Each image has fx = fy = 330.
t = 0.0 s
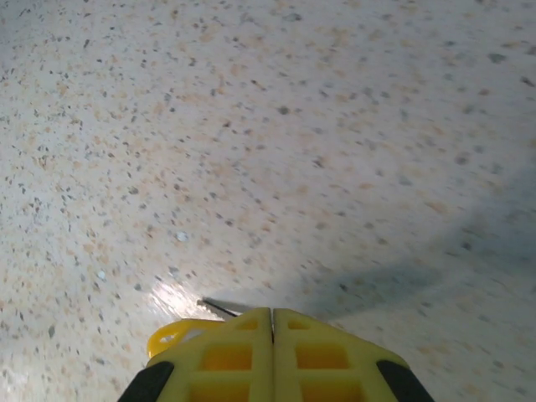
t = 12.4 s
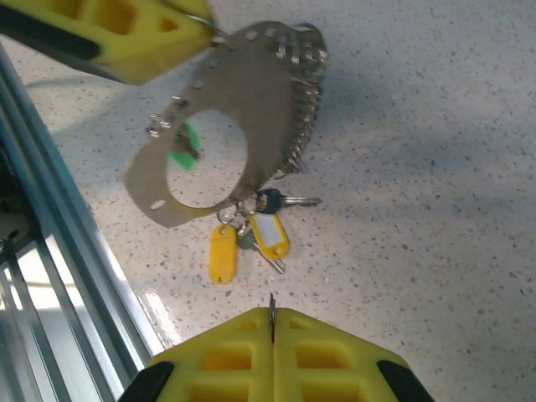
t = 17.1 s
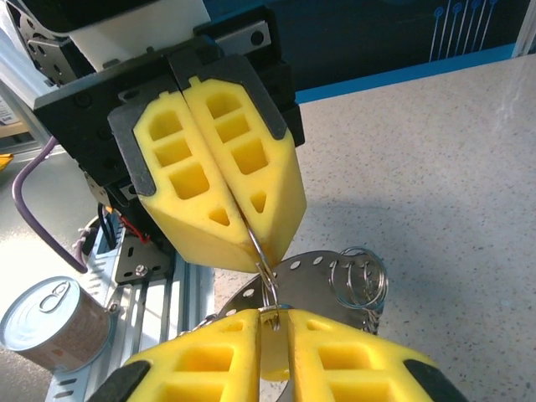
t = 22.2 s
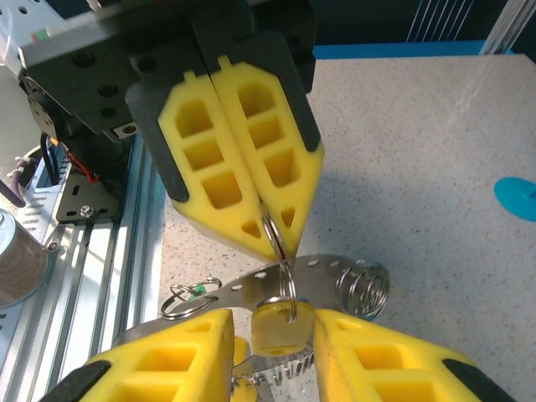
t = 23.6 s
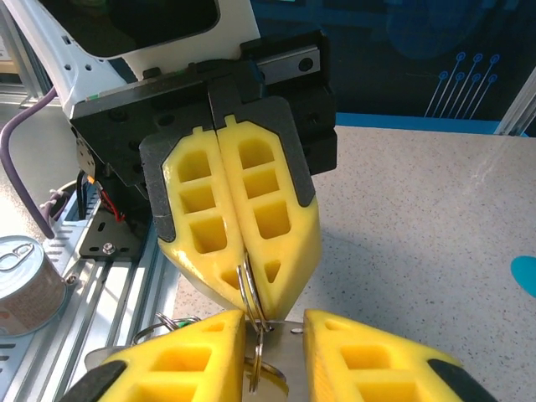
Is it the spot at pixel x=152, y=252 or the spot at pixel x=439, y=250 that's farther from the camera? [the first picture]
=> The spot at pixel x=152, y=252
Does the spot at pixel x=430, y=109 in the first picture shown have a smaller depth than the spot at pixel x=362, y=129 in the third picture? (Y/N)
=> Y
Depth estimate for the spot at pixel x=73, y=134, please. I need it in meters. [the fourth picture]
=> Approximately 0.345 m
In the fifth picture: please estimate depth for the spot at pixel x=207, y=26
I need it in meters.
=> Approximately 0.105 m
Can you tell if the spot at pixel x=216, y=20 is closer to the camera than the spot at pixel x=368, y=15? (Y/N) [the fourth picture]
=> Y
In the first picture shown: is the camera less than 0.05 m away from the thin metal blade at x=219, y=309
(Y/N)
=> N
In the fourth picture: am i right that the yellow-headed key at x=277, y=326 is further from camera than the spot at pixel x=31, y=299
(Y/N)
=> N
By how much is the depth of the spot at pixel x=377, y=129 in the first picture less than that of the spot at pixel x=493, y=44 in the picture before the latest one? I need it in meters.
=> 0.596 m
